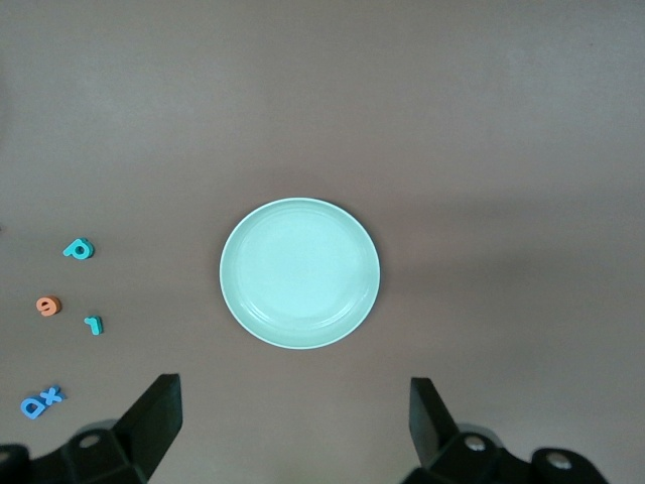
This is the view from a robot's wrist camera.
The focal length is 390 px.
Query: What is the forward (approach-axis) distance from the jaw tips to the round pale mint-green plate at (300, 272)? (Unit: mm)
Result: 339 mm
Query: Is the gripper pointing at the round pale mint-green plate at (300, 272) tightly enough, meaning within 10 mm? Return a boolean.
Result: False
